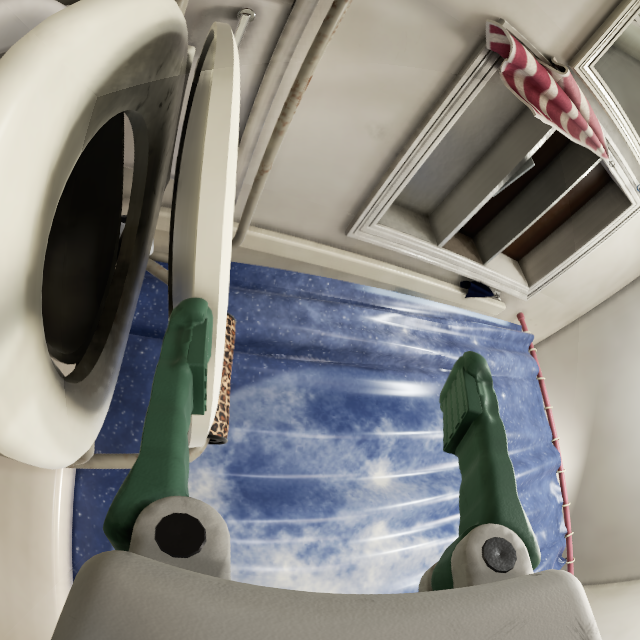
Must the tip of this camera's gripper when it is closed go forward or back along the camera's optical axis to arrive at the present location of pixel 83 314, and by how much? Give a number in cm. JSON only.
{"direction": "forward", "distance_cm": 17.8}

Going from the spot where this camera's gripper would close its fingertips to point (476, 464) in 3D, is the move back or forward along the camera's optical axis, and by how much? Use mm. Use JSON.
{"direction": "back", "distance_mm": 50}

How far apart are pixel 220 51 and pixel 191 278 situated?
0.133 m

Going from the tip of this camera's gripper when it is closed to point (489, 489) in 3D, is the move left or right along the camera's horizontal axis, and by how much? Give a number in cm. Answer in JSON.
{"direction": "right", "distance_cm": 3.9}

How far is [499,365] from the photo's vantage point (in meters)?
1.112

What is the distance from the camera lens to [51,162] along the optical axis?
103 millimetres

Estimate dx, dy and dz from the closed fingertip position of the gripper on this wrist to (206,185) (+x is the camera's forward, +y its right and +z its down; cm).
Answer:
(-2.1, -4.9, -6.6)

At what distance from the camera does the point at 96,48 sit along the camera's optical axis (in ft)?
0.308

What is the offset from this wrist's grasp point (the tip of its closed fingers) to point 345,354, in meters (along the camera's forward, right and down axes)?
(0.794, 0.066, 0.083)

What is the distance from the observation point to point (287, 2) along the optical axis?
0.296 m

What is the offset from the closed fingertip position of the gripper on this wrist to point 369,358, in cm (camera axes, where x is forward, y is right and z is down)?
(81.9, 13.9, 9.8)

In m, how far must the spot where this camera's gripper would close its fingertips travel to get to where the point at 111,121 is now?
0.305

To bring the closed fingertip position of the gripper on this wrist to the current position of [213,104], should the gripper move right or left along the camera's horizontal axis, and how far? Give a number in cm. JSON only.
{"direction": "left", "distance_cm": 5.2}

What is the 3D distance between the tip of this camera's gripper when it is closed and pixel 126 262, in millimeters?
325

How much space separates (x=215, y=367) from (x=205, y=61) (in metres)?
0.314

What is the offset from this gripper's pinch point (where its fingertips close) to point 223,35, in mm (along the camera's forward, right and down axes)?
(3, -63, -183)

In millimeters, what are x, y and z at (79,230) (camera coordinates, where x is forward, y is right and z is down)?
(317, -294, -109)

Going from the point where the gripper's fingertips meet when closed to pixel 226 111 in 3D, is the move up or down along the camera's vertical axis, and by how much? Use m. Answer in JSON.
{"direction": "up", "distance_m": 0.103}

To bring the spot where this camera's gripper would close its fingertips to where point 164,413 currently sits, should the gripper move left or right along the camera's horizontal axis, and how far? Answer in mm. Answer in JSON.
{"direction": "left", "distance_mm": 45}

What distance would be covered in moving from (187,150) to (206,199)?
245mm
